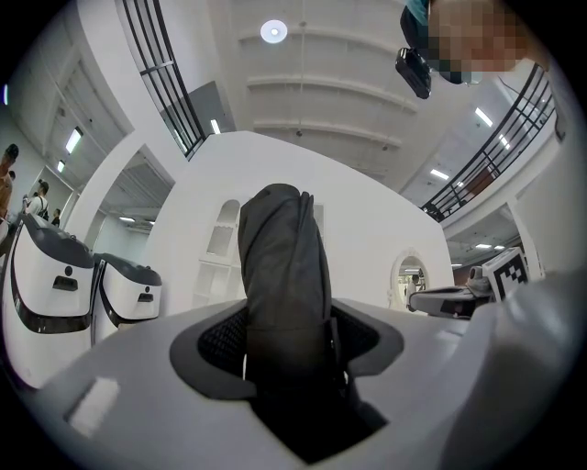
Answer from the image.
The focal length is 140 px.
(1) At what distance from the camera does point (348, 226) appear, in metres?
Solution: 1.383
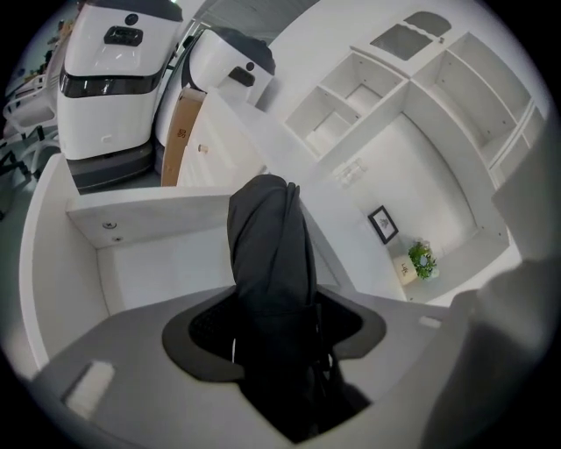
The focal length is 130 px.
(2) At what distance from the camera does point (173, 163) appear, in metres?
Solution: 0.540
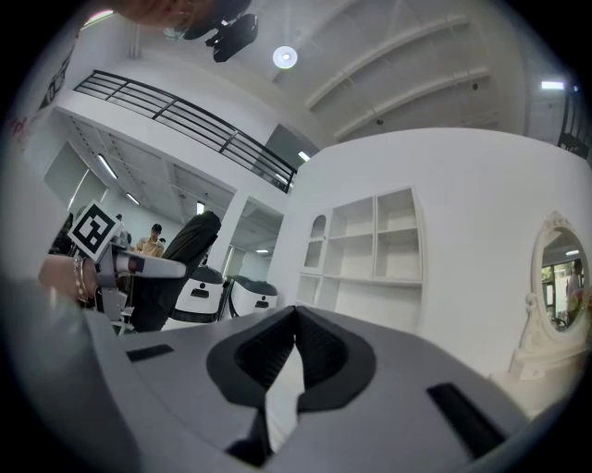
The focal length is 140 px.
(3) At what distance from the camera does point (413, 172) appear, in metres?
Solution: 0.973
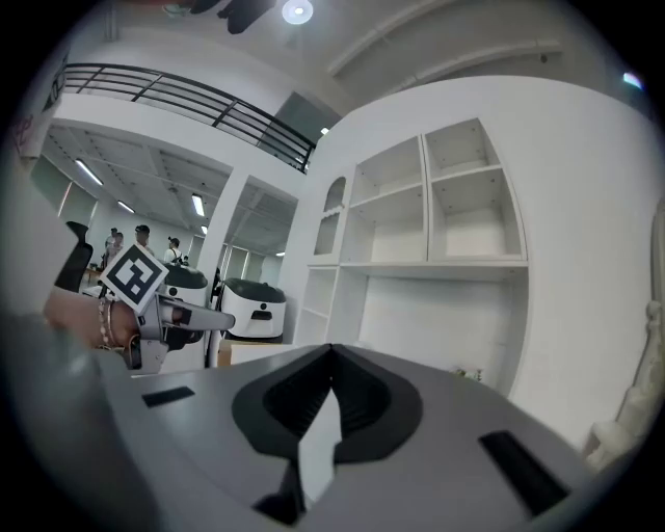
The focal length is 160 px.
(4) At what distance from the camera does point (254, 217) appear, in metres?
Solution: 3.313
